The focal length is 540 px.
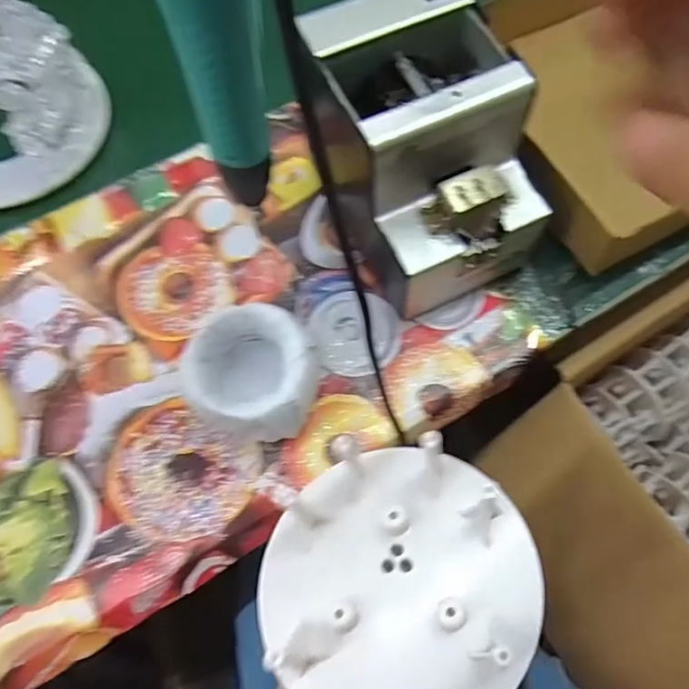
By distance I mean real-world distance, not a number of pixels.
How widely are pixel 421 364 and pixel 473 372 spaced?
1.69 inches

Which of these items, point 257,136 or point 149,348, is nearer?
point 149,348

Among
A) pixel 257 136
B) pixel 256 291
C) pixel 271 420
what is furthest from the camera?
pixel 257 136

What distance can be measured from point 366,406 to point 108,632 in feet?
0.806

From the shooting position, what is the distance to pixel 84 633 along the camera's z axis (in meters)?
0.379

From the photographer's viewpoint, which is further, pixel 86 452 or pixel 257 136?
pixel 257 136

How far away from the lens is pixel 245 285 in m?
0.479

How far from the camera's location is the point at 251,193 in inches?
20.48

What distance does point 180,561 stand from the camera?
1.267ft

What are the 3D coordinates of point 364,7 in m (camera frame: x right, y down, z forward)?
(0.016, -0.230, 0.393)

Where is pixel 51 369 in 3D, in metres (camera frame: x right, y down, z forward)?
(-0.233, 0.022, 0.454)

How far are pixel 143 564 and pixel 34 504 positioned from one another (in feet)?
0.314

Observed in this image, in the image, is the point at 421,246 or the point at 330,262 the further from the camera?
the point at 330,262

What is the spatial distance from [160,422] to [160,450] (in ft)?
0.076

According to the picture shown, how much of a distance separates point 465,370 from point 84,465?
0.305 m

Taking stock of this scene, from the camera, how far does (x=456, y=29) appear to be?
41.7cm

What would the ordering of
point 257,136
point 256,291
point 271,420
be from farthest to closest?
point 257,136 > point 256,291 > point 271,420

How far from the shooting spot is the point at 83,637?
380 mm

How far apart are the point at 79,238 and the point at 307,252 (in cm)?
20.6

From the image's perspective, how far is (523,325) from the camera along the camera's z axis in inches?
17.44

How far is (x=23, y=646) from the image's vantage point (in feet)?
1.225

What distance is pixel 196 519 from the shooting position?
1.308 ft

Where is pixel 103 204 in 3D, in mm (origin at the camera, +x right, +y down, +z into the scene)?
(-218, -125, 528)
